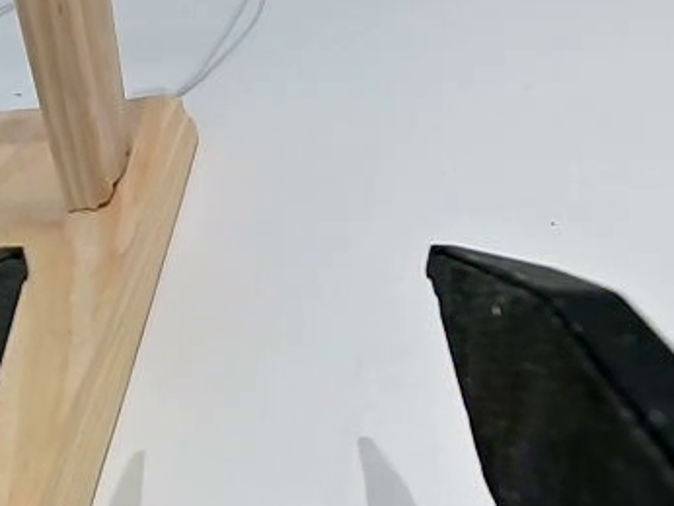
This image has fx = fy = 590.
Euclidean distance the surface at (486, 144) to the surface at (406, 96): 4.5 cm
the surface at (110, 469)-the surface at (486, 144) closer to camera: the surface at (110, 469)
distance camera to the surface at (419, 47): 28.8 cm
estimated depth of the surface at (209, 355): 19.9 cm
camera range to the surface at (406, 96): 26.8 cm
